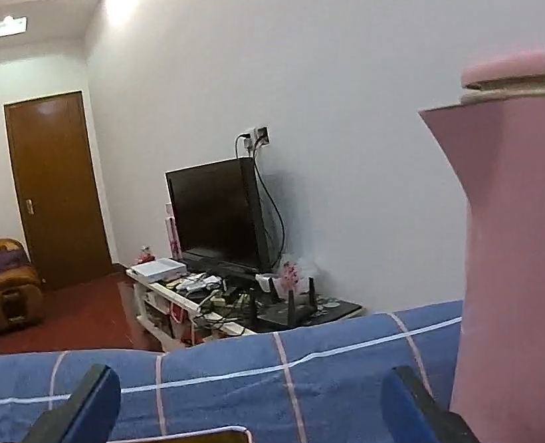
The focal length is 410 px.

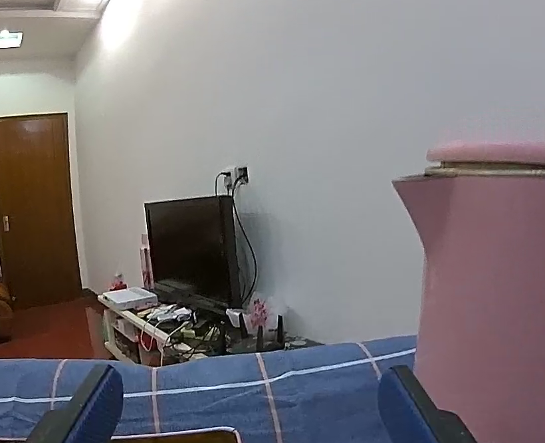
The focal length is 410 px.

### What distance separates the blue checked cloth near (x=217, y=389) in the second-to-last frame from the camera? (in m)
0.26

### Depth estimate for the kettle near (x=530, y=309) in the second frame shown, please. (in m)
0.14

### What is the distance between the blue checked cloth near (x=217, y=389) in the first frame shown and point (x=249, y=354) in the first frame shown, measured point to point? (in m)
0.04

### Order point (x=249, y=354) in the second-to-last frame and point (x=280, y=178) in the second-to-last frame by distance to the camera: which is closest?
point (x=249, y=354) in the second-to-last frame

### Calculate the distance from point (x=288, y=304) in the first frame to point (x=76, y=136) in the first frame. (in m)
3.69

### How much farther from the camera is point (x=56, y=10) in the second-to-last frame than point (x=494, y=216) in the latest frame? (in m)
3.09

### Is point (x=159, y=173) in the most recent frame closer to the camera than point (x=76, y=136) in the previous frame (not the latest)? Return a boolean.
True

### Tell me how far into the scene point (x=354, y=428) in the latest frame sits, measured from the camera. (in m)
0.28

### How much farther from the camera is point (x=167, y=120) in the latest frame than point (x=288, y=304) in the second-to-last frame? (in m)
0.94

